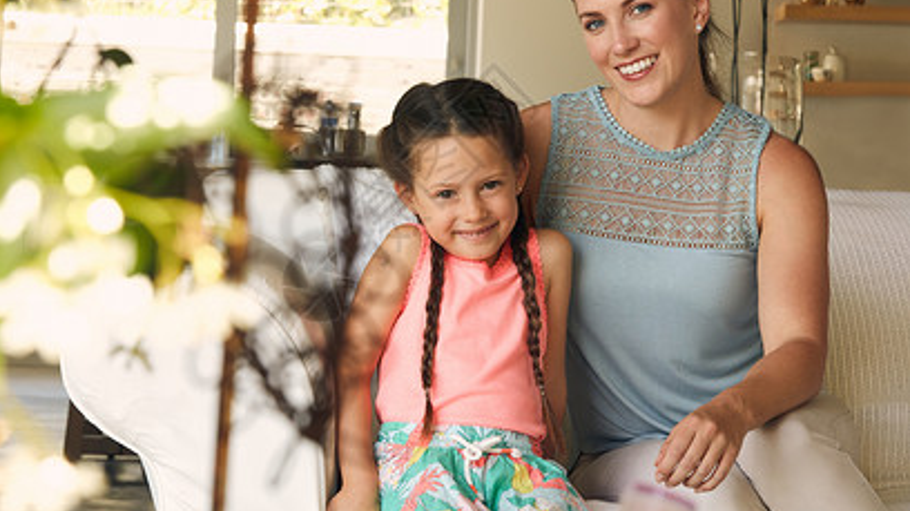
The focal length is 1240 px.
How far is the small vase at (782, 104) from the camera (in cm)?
336.5
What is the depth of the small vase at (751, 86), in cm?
375.8
